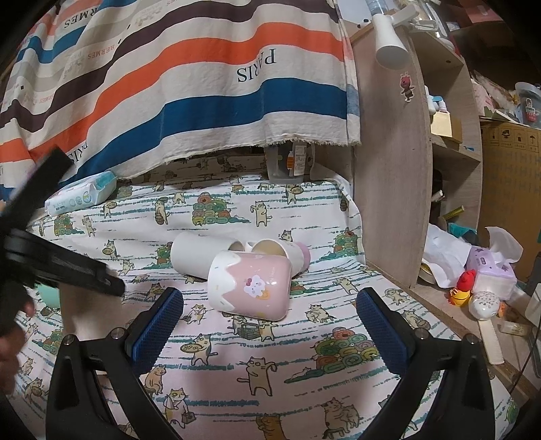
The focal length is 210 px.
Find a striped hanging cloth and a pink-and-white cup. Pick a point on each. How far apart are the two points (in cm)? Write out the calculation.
Striped hanging cloth: pixel (189, 74), depth ≈ 28.3 cm
Pink-and-white cup: pixel (250, 288), depth ≈ 22.1 cm
Offset in the image plane ≈ 36.8 cm
Depth offset = 28.3 - 22.1 = 6.2 cm
Total distance = sqrt(offset in the image plane^2 + depth offset^2) = sqrt(36.8^2 + 6.2^2) = 37.3 cm
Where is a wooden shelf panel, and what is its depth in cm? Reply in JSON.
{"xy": [389, 169], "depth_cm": 30.9}
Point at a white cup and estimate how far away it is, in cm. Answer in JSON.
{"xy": [200, 256], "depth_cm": 32.1}
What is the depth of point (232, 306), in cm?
22.9
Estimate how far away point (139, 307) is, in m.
0.26
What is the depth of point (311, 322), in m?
0.24
